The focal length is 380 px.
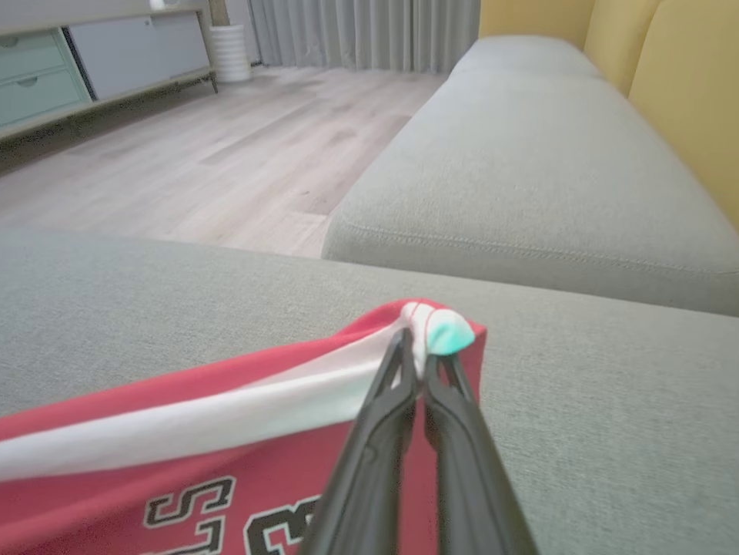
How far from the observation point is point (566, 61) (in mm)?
1399

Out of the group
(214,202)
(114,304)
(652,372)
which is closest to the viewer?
(652,372)

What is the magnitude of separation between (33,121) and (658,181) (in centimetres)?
235.5

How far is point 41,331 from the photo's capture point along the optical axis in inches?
11.72

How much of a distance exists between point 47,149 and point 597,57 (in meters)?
2.587

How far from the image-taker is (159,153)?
1.848 metres

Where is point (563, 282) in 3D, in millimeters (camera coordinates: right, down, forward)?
(227, 5, 422)

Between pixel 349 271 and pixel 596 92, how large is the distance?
0.977 meters

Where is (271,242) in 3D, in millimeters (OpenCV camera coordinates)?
(-278, -98, 1141)

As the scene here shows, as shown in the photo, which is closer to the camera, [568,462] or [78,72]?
[568,462]

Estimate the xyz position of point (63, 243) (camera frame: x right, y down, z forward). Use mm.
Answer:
(-327, -36, 442)

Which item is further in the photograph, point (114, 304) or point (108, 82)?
point (108, 82)

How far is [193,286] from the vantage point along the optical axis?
0.339 meters

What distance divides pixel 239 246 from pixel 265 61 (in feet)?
10.719

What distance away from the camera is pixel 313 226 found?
1.206m

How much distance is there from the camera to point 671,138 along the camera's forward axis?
758 millimetres

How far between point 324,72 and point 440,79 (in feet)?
3.295

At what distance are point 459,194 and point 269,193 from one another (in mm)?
1053

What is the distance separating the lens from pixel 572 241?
0.423 meters

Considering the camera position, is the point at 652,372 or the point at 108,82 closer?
the point at 652,372

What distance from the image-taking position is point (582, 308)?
29.1cm

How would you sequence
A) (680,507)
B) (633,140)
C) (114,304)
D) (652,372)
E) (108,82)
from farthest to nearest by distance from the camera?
(108,82) > (633,140) > (114,304) > (652,372) > (680,507)

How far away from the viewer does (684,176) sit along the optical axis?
530mm
